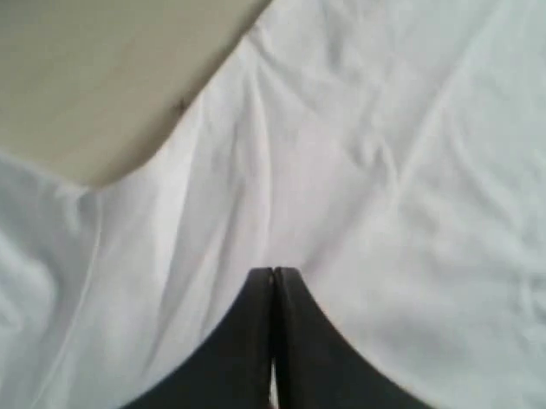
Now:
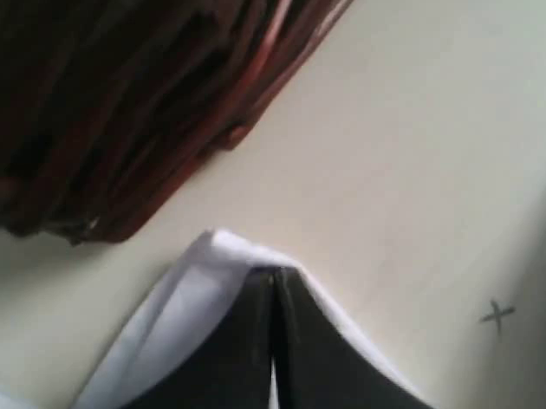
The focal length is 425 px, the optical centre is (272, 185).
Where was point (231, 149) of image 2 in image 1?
out of view
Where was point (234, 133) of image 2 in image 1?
out of view
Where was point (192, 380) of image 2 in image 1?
on the gripper
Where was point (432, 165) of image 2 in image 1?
[160, 23]
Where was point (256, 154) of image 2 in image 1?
out of view
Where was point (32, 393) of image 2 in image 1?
out of view
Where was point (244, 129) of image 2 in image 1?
out of view
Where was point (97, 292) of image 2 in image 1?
out of view
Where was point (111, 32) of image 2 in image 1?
out of view
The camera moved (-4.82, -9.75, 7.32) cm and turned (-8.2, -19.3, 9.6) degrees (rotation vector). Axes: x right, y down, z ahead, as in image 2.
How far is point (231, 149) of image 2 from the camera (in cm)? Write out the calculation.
Match in image 1: out of view, so can't triangulate
Depth by eye: about 13.2 cm
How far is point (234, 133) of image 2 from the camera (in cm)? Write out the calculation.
Match in image 1: out of view, so can't triangulate
Depth by eye: about 12.4 cm
